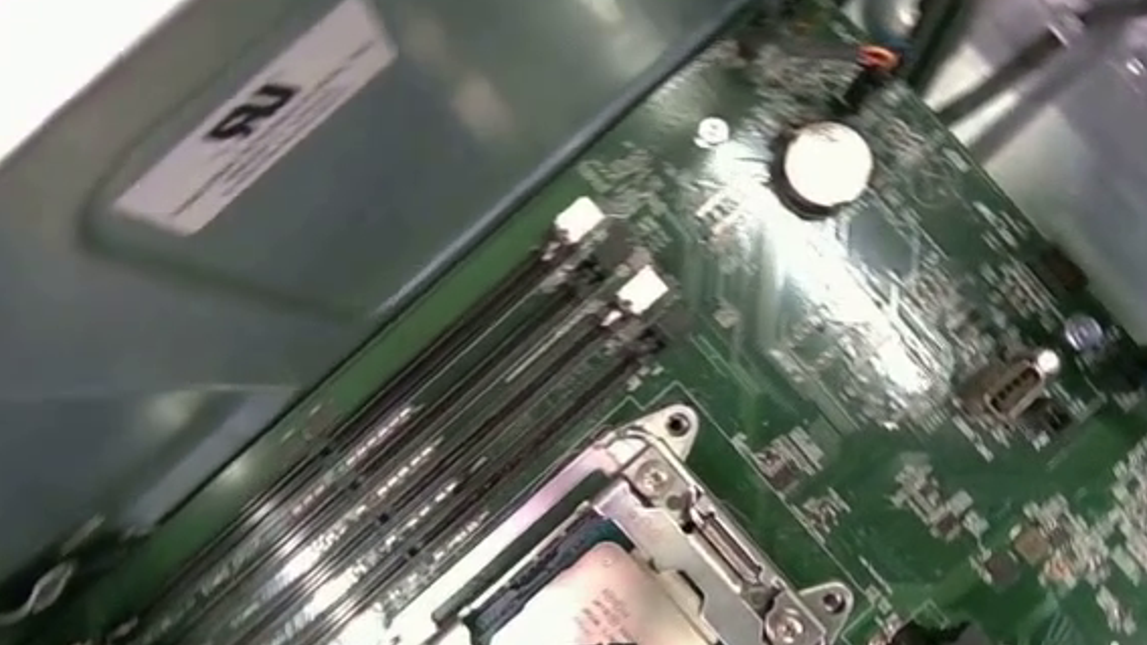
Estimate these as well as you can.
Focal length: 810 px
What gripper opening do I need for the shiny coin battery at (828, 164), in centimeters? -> roughly 2.3 cm
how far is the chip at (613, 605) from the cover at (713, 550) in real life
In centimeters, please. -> roughly 2.6 cm
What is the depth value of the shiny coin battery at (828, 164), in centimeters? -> roughly 18.5 cm
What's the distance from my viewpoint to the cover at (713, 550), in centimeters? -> roughly 18.3 cm
